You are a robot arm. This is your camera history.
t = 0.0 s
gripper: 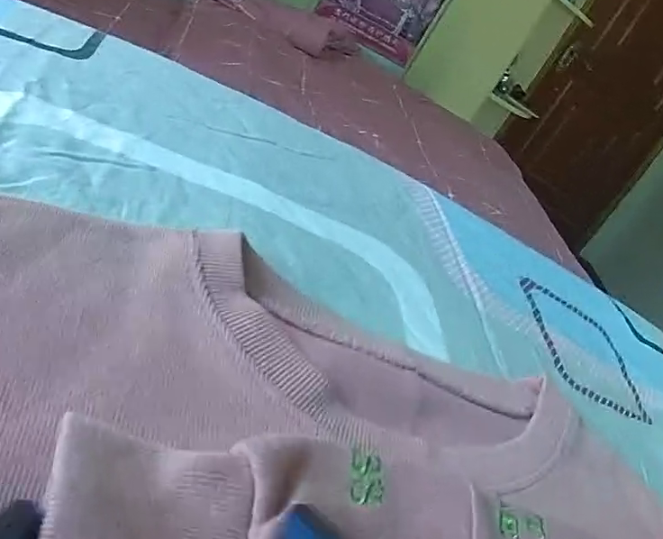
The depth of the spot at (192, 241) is 0.248 m.
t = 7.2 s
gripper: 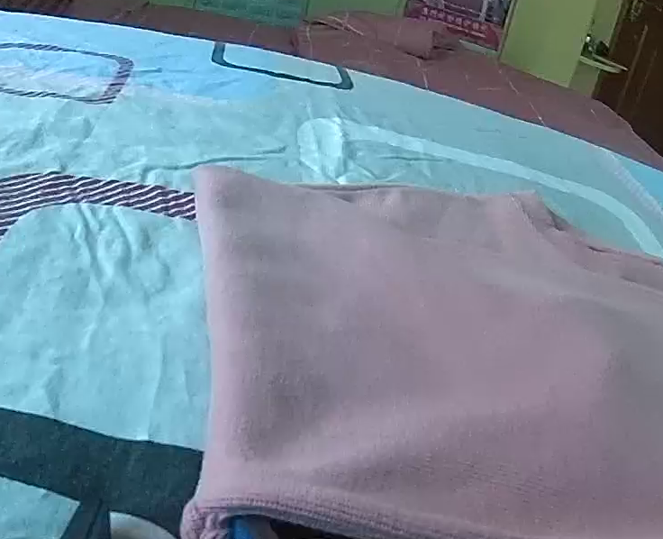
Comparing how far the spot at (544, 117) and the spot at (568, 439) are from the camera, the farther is the spot at (544, 117).
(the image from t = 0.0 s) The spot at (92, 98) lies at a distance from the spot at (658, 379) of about 0.458 m.
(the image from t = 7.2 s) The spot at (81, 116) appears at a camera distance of 0.337 m.
